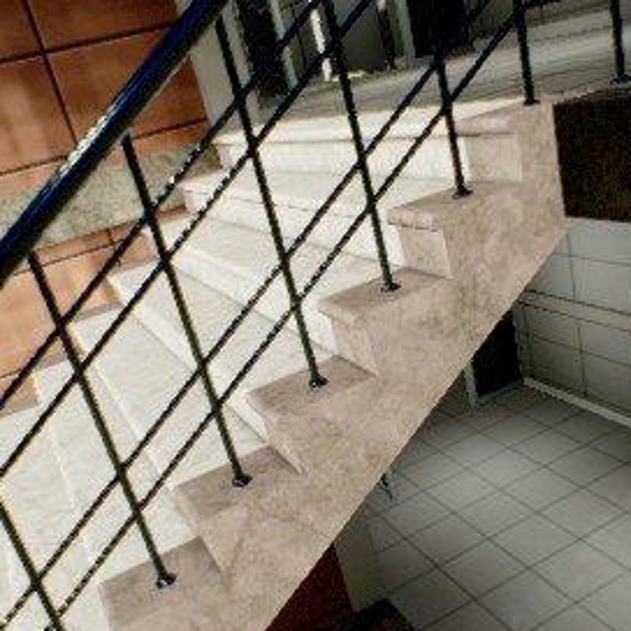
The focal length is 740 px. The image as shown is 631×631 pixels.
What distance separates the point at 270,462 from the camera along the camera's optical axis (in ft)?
6.53

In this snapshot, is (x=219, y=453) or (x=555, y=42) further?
(x=555, y=42)

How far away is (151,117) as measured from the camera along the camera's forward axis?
422 cm

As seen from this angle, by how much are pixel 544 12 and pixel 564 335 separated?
9.64 feet

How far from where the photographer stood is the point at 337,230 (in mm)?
2532

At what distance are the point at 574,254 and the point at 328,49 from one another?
5539 mm

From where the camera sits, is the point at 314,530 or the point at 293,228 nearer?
the point at 314,530

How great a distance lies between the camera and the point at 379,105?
3.55 metres

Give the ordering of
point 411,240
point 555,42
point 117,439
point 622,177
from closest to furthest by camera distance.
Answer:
point 622,177
point 411,240
point 117,439
point 555,42

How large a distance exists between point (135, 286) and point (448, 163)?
1.91 meters

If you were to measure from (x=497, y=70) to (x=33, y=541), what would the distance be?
3.06 meters

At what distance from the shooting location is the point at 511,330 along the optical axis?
26.3 ft

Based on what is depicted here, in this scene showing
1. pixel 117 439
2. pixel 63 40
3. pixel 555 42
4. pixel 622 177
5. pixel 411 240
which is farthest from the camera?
pixel 555 42

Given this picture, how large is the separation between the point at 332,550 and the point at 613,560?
2062 millimetres

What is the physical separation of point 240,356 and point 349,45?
7.78 m

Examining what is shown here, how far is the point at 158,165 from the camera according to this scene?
13.9ft

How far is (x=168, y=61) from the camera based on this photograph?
5.42 ft

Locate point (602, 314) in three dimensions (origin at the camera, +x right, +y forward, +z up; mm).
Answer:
(2617, 6666, -16)

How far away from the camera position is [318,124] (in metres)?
3.35

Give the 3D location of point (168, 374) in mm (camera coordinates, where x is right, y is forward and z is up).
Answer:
(-562, 2880, -242)

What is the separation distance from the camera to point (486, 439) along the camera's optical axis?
7.29 metres

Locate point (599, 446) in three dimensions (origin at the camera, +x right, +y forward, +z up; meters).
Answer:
(2.64, 6.66, -1.23)

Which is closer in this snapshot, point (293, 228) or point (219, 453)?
point (219, 453)
